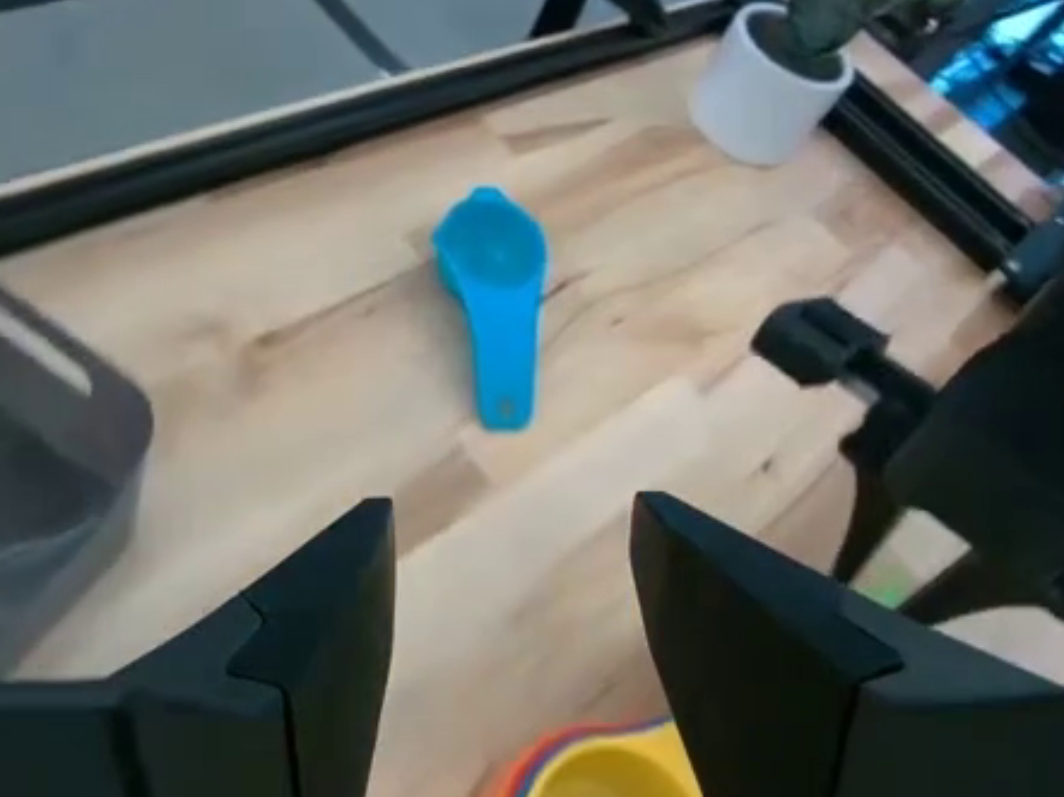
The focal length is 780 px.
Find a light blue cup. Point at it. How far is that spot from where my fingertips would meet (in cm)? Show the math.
Where the fingertips would meet: at (511, 530), depth ≈ 11.0 cm
Light blue cup: at (489, 239), depth ≈ 44.1 cm
Forward = object depth - fingertip depth = 44.1 - 11.0 = 33.1 cm
Right of the fingertips ≈ 1.8 cm
Down from the fingertips ≈ -10.6 cm
Straight-line distance = √(forward² + right² + down²) = √(33.1² + 1.8² + (-10.6)²) = 34.8 cm
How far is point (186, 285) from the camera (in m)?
0.402
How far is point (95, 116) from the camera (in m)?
1.432
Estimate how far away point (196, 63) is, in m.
1.599
